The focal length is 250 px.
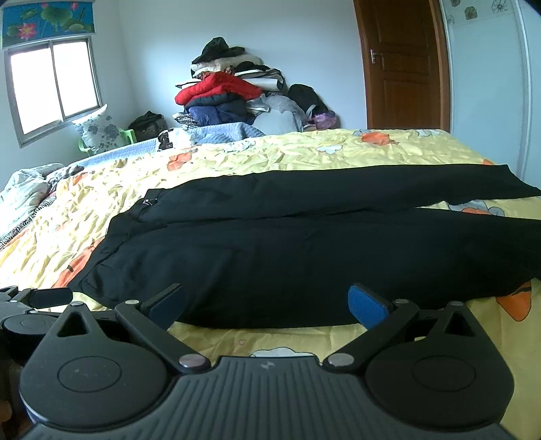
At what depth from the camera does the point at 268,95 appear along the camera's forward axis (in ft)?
6.62

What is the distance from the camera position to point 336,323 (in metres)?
0.21

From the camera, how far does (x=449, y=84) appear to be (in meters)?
1.02

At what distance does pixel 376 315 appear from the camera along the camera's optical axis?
9.8 centimetres

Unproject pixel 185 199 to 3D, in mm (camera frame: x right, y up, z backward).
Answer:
(-155, 54, -450)

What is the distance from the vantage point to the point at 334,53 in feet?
6.42

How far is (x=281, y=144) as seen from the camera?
0.74m

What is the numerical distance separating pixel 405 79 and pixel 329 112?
0.87 meters

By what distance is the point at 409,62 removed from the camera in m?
1.75

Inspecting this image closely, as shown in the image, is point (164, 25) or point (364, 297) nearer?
point (364, 297)

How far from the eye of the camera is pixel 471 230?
271mm

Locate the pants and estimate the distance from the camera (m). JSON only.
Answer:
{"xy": [287, 250], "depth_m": 0.294}

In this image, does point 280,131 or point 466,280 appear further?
point 280,131

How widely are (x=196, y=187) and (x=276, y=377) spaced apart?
0.47m

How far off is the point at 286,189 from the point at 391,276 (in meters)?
0.23

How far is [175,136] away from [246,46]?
5.712 ft

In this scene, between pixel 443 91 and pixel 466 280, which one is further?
pixel 443 91

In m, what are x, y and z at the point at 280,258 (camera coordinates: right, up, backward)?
(0.013, -0.034, -0.287)
